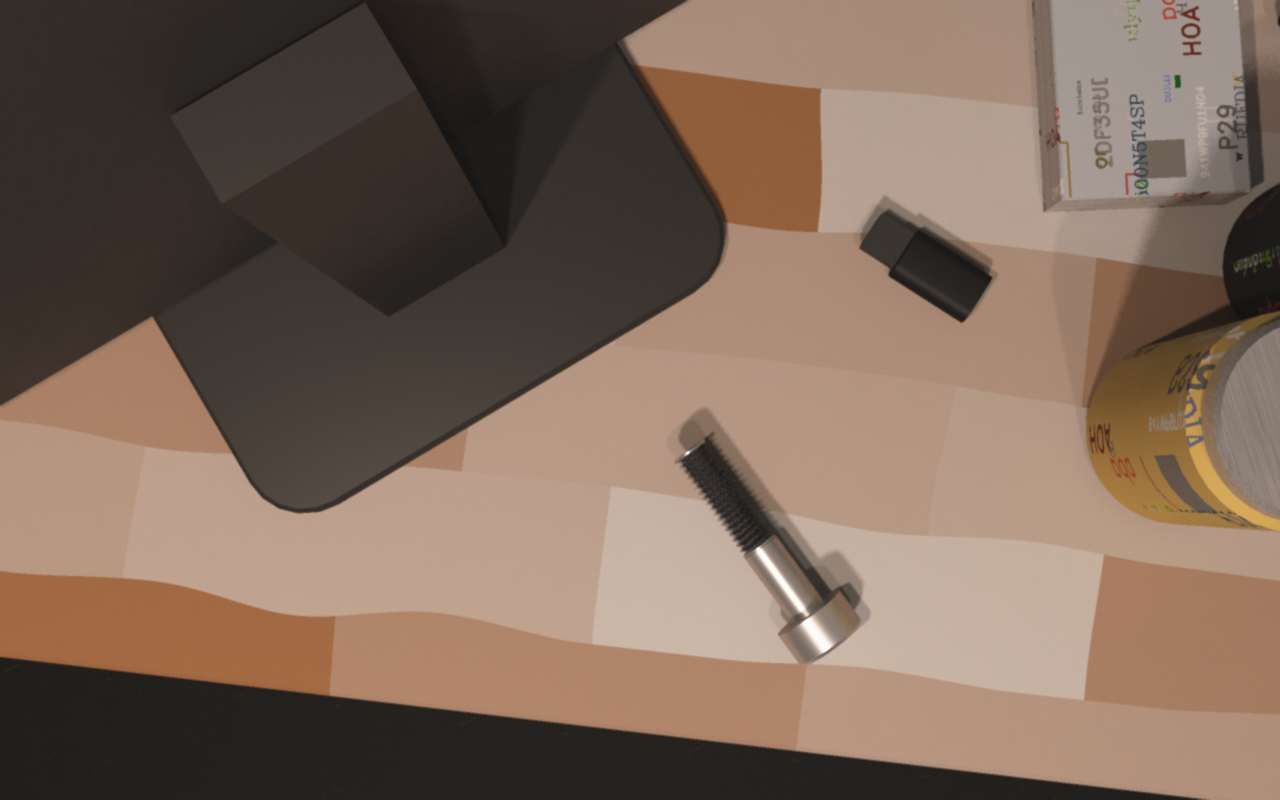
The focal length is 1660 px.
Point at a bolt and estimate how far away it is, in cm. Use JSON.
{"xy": [774, 566], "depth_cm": 65.5}
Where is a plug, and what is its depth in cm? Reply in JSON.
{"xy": [926, 267], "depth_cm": 67.0}
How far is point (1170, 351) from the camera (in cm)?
60.6
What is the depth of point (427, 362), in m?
0.67
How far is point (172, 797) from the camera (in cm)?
140.9
